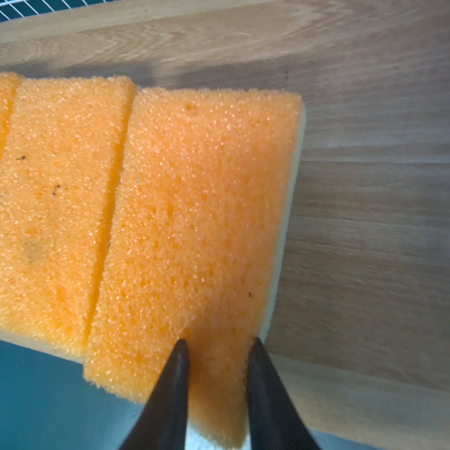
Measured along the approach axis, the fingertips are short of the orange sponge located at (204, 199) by 1.1 in.
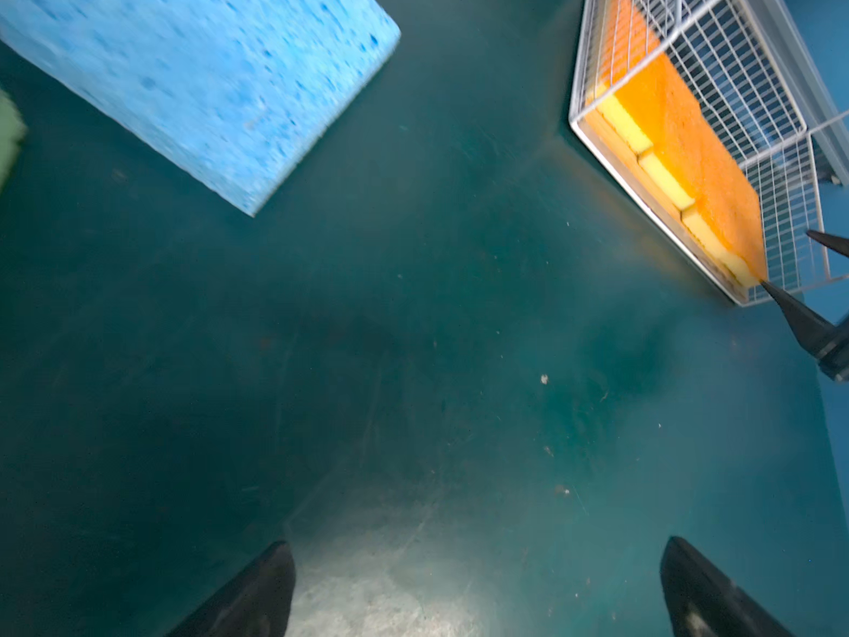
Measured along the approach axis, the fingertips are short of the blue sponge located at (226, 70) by 3.7 in.
